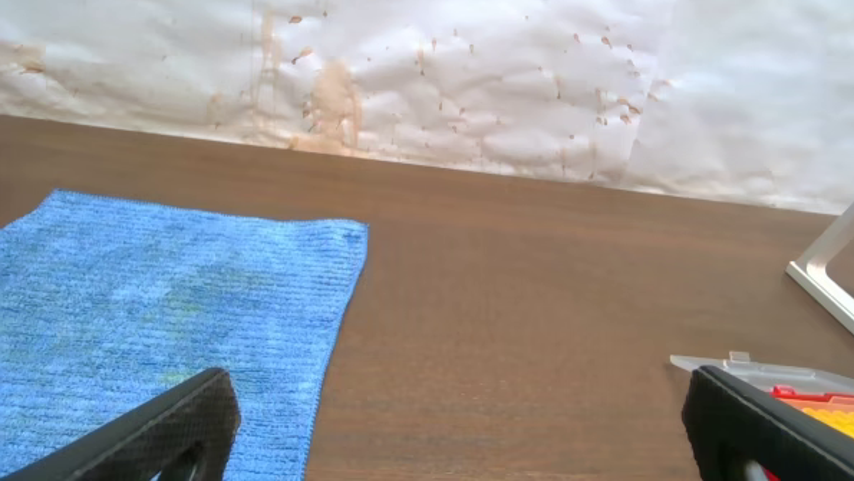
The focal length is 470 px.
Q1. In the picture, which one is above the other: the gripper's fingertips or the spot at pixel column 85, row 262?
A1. The spot at pixel column 85, row 262.

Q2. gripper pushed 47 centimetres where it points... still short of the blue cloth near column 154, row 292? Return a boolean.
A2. False

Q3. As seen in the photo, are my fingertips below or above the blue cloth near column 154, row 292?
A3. Below.

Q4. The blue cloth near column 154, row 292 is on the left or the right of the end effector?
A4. Left.

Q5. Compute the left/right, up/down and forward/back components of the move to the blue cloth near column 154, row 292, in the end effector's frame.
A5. 23.0 centimetres left, 12.2 centimetres down, 19.6 centimetres forward.

